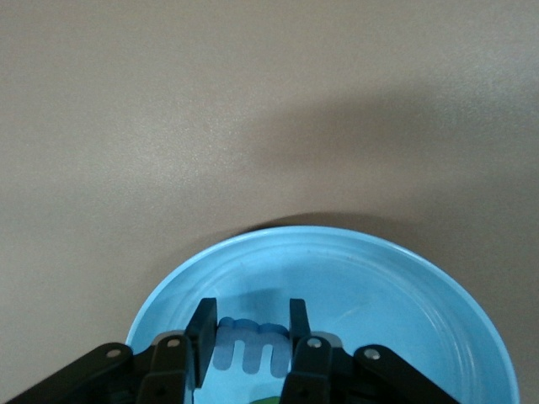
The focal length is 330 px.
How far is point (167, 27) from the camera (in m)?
0.162
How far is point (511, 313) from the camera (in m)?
0.172
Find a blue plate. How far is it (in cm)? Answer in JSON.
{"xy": [369, 292], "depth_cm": 17.2}
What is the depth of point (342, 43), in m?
0.155
